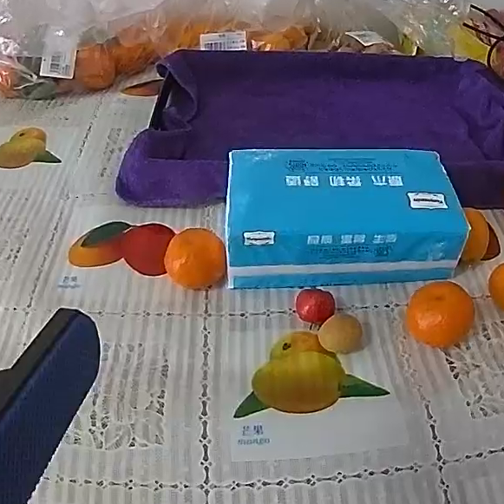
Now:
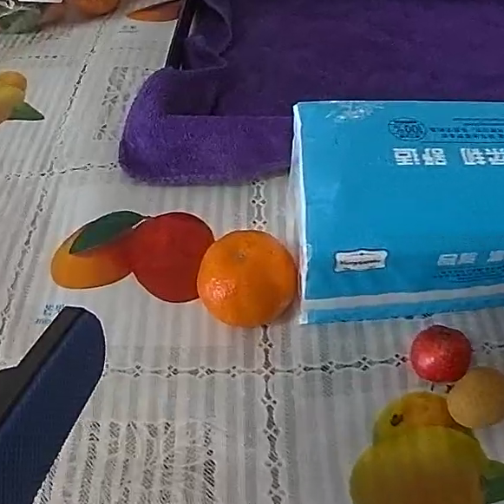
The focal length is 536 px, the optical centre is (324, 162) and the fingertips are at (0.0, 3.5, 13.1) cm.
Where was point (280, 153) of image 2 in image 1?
[222, 186]
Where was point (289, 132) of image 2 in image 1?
[226, 169]
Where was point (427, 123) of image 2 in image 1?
[310, 161]
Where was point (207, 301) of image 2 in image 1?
[170, 271]
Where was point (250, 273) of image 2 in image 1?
[196, 252]
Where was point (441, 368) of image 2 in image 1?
[313, 312]
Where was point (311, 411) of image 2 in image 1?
[232, 338]
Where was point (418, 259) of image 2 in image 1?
[295, 239]
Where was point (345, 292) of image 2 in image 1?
[253, 262]
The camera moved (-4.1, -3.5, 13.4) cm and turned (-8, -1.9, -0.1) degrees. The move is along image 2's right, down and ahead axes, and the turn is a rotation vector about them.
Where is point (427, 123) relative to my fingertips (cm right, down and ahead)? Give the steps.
In image 1: (310, 161)
Lens distortion: small
With the camera's turn undone = (310, 161) rotated by (8, 1.9, 0.1) degrees = (328, 86)
Shift in x = 328 - 427 = -99 px
Pixels from centre = 328 - 324 = 4 px
Depth = (focal length × move right - pixels from centre × move ahead) / shift = (536 × (-4.1) - 4 × 13.4) / (-99) = (-2197.6 - 53.6) / (-99) = -2251.2 / (-99) = 22.7 cm
Right of the camera = (x - centre x) × depth / focal length = (427 - 324) × 22.7 / 536 = 4.4 cm
Down from the camera = (y - centre y) × depth / focal length = (123 - 162) × 22.7 / 536 = -1.7 cm
Offset = (right, down, depth) - fingertips = (4.4, -1.7, 22.7) - (0.0, 3.5, 13.1) = (4.4, -5.2, 9.6) cm
Between the fingers? no
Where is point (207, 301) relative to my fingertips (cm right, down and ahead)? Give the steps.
In image 1: (170, 271)
Lens distortion: small
With the camera's turn undone = (170, 271) rotated by (8, 1.9, 0.1) degrees = (192, 194)
Shift in y = 194 - 301 = -107 px
Pixels from centre = 194 - 162 = 32 px
Depth = (focal length × move down - pixels from centre × move ahead) / shift = (536 × (-3.5) - 32 × 13.4) / (-107) = (-1876 - 428.8) / (-107) = -2304.8 / (-107) = 21.5 cm
Right of the camera ≈ -4.9 cm
Down from the camera ≈ 5.8 cm
Offset = (right, down, depth) - fingertips = (-4.9, 5.8, 21.5) - (0.0, 3.5, 13.1) = (-4.9, 2.3, 8.4) cm
Between the fingers? no
